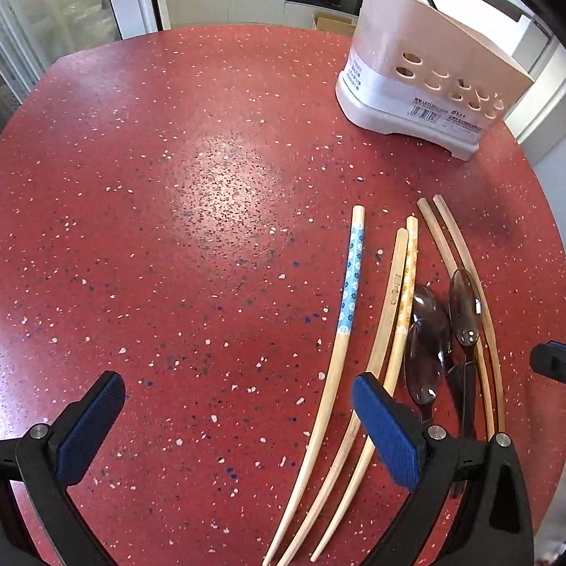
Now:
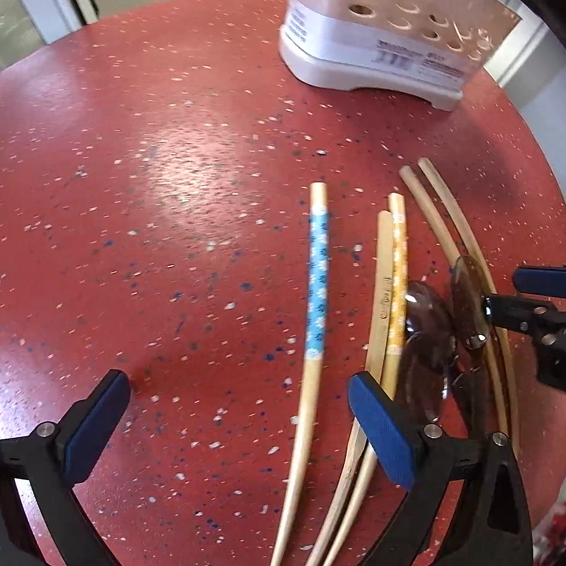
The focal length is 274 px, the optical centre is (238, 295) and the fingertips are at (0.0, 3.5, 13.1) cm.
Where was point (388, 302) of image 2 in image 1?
[397, 293]
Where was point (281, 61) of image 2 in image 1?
[336, 102]
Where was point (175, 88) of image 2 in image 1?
[249, 107]
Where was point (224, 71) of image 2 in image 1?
[290, 101]
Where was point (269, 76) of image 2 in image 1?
[325, 112]
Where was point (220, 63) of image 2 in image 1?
[287, 94]
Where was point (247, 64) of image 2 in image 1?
[309, 99]
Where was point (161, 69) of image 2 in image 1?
[238, 88]
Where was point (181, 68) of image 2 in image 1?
[255, 91]
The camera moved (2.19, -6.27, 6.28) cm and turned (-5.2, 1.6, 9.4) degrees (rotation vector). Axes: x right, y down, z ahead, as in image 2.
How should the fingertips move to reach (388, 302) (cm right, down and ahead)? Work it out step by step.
In image 1: (397, 293)
Lens distortion: too large to triangulate
Estimated depth ≈ 11.0 cm
Right of the camera ≈ 6.7 cm
Down from the camera ≈ 0.3 cm
Offset = (right, down, depth) - fingertips = (6.7, 0.3, 11.0) - (0.0, 3.5, 13.1) = (6.7, -3.2, -2.1) cm
Between the fingers? no
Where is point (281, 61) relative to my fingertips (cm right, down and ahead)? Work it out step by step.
In image 1: (336, 102)
Lens distortion: significant, but it mostly cancels in the depth
Without the rotation = (336, 102) rotated by (5.2, -1.6, -9.4) degrees = (297, 50)
Parallax in x = 297 - 281 = 16 px
Pixels from centre = 297 - 238 = 59 px
Depth = (focal length · move right - pixels from centre · move ahead) / parallax = (274 · 2.19 - 59 · 6.28) / 16 = (600.06 - 370.52) / 16 = 229.54 / 16 = 14.3 cm
Right of the camera ≈ 3.1 cm
Down from the camera ≈ -17.0 cm
Offset = (right, down, depth) - fingertips = (3.1, -17.0, 14.3) - (0.0, 3.5, 13.1) = (3.1, -20.5, 1.2) cm
Between the fingers? no
